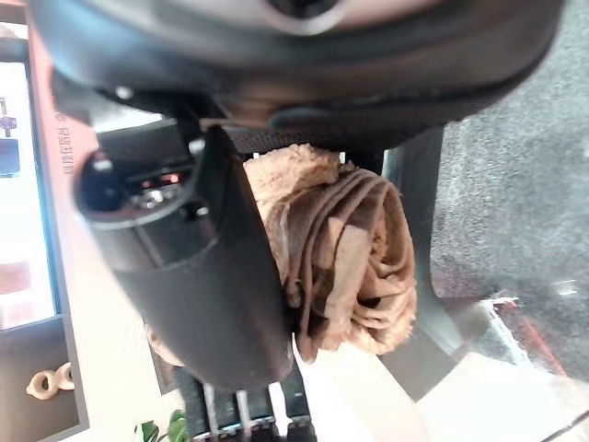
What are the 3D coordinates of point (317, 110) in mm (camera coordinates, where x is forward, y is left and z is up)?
(58, -5, 25)

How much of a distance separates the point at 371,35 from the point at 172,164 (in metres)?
0.046

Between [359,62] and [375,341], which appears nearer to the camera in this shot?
[359,62]

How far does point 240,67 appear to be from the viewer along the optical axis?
0.162 feet

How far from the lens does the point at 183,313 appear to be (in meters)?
0.071

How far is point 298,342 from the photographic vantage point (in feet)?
0.304

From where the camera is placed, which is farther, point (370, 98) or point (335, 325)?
point (335, 325)

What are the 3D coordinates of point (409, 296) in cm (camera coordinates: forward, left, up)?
(9.1, -3.9, -2.2)

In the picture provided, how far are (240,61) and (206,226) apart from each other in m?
0.033

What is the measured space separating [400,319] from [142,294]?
0.251 feet

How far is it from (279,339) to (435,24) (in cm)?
8.7

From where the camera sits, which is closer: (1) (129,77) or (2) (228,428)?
(1) (129,77)

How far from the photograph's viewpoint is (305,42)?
4.6 cm

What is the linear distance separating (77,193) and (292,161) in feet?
0.182

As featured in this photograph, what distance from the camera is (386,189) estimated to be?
0.087 metres

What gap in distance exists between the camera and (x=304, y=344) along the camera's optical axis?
0.298 feet

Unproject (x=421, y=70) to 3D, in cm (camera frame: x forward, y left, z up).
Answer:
(5.0, -2.3, 2.9)

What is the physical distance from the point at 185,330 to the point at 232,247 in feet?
0.091

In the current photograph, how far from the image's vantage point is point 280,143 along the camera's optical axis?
84 mm

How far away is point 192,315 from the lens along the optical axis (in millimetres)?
72

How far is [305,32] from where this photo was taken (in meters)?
0.044
